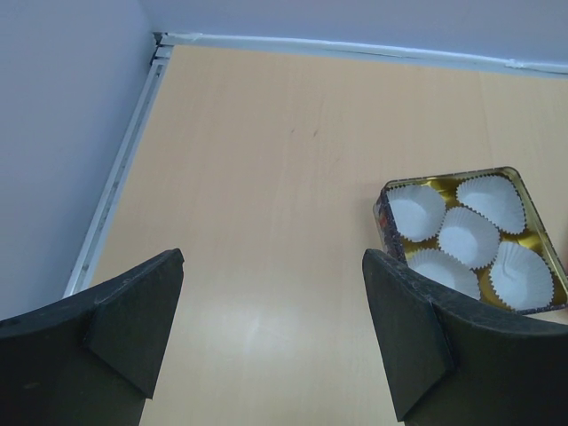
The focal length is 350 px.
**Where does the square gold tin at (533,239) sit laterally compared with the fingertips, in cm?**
Right: 29.4 centimeters

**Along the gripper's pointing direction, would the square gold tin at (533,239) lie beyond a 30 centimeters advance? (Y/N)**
N

